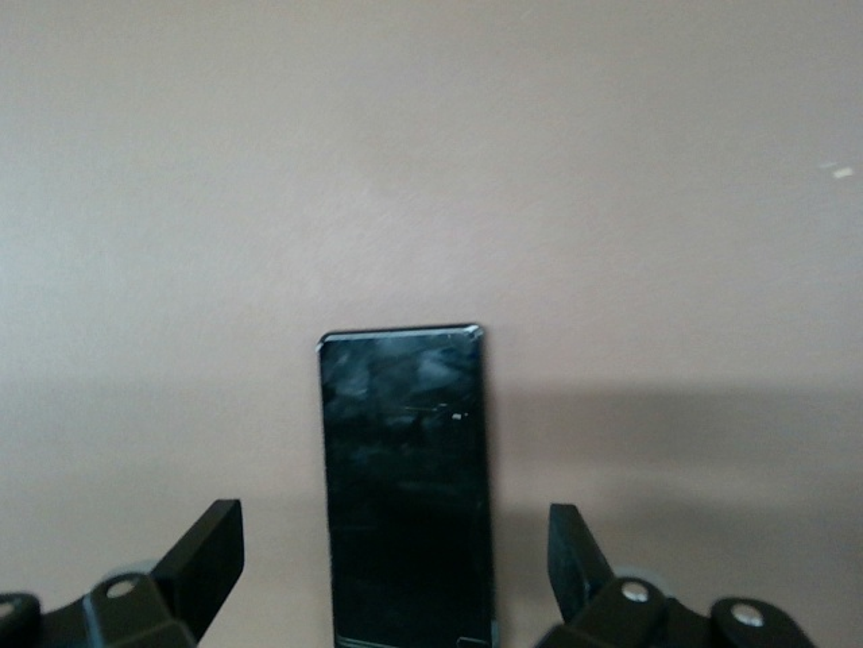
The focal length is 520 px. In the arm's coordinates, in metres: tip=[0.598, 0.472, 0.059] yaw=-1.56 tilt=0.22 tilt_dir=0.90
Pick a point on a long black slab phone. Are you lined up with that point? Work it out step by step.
Long black slab phone: pixel (405, 486)
Spot straight below the gripper: (433, 468)
Offset right in the image ≈ -0.013 m
Offset up in the image ≈ -0.008 m
Image right, in the arm's axes = (cos(yaw), sin(yaw)) = (cos(-1.56), sin(-1.56)) = (0.011, -1.000)
Image up, in the arm's axes = (-sin(yaw), cos(yaw)) = (1.000, 0.011)
Move = offset right · image right + offset up · image up = -0.013 · (0.011, -1.000) + (-0.008) · (1.000, 0.011) = (-0.008, 0.013) m
Goal = tip + move = (0.598, 0.472) + (-0.008, 0.013) = (0.590, 0.485) m
Distance to move = √((-0.008)² + 0.013²) = 0.015 m
Lined up (within 0.02 m)? 0.015 < 0.02, so yes
